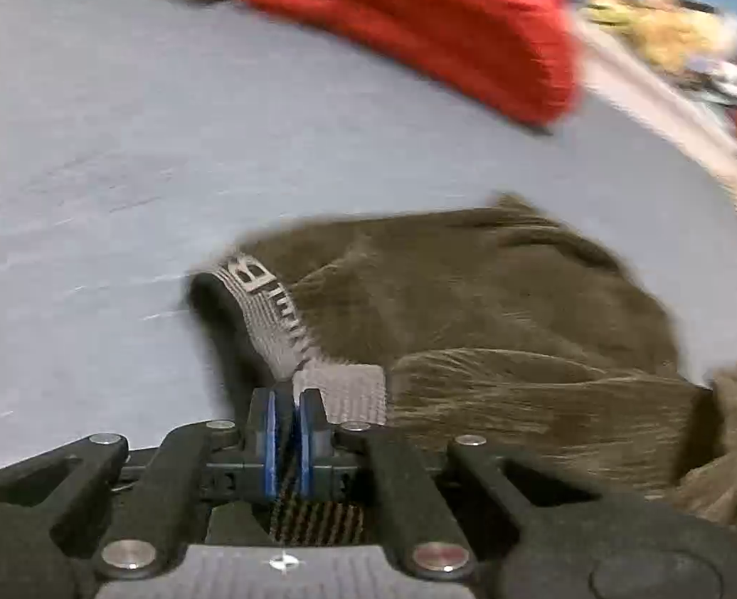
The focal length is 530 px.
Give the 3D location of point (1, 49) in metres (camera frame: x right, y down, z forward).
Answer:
(-0.404, -0.282, 0.442)

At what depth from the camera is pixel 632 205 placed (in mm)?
854

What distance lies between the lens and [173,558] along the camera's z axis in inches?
2.38

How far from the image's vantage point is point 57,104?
42.4cm

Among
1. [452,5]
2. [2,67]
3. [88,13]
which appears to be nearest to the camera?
[2,67]

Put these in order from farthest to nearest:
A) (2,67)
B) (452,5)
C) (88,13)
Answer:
(452,5) > (88,13) > (2,67)

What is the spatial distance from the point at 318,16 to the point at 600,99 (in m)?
0.892

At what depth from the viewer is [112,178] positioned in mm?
396

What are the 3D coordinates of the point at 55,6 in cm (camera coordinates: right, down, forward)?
(-41.4, -40.2, 54.9)

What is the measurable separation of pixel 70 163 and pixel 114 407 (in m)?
0.231

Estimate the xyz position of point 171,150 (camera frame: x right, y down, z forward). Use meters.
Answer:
(-0.178, -0.137, 0.449)

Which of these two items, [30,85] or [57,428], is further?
[30,85]

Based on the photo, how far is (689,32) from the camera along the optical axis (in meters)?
1.332

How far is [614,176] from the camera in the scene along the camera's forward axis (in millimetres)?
908

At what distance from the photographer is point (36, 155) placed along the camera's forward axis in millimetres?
374

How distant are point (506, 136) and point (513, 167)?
100 millimetres

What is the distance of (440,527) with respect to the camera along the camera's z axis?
0.233 ft

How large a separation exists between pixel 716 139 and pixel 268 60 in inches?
57.66

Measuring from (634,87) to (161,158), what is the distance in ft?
4.664

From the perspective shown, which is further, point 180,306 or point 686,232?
point 686,232

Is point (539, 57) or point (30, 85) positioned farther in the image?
point (539, 57)

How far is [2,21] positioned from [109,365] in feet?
1.701

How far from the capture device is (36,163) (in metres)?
0.369
